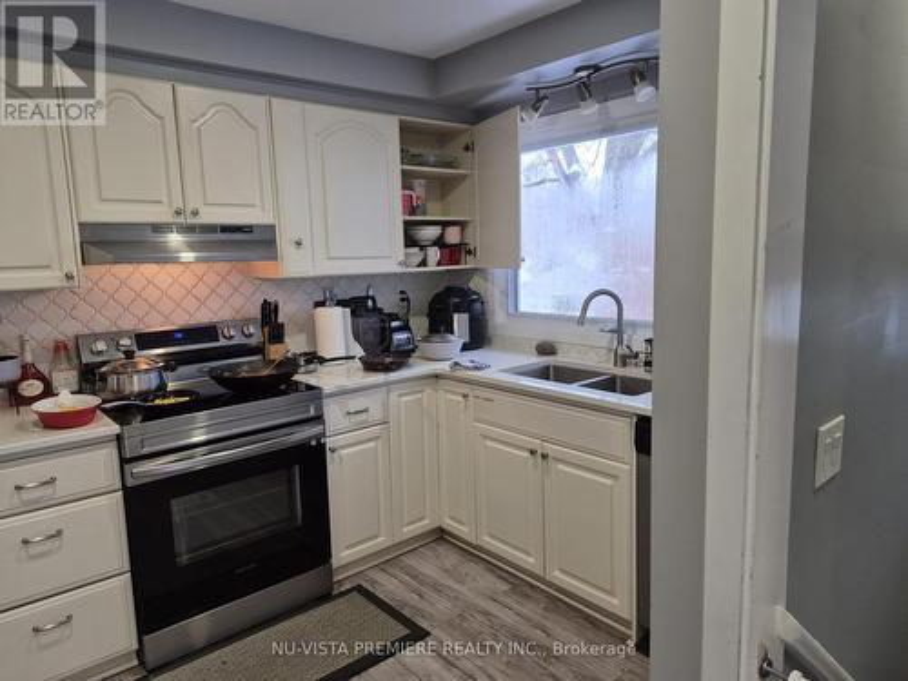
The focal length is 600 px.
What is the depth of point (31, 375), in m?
2.25
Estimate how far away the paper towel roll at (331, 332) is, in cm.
295.1
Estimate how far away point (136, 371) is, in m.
2.30
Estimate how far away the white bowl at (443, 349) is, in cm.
302.3
